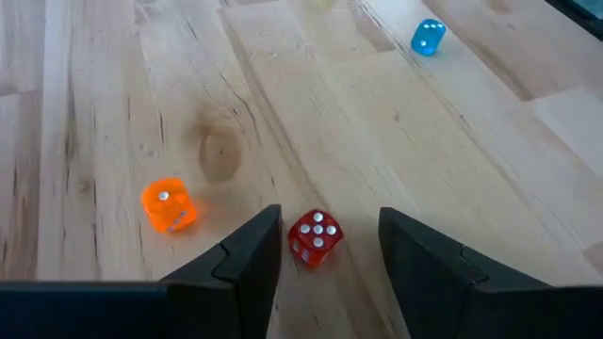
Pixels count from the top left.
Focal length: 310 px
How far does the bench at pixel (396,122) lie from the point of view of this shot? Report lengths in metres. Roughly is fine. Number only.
0.14
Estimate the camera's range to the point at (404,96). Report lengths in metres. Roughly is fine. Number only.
0.15
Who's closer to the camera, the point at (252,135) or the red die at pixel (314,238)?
red die at pixel (314,238)
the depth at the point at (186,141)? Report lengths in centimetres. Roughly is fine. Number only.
13
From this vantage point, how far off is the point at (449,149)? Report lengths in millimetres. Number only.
138
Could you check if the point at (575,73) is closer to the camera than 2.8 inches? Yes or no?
No.
